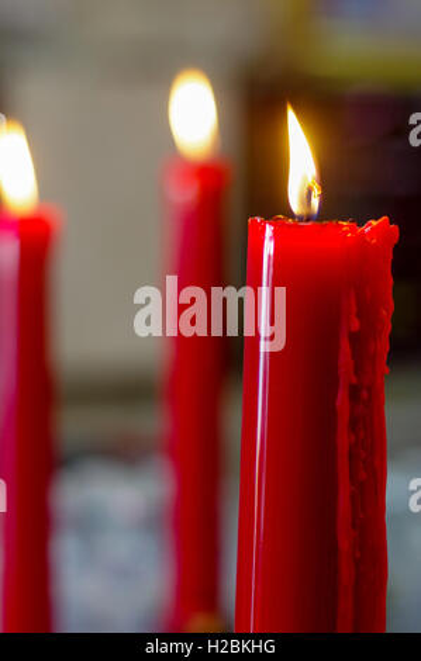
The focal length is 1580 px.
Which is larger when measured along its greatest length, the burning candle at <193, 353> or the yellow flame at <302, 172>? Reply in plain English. The burning candle, in real size.
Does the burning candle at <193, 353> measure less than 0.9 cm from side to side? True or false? False
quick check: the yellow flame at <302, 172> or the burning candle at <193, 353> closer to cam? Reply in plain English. Closer: the yellow flame
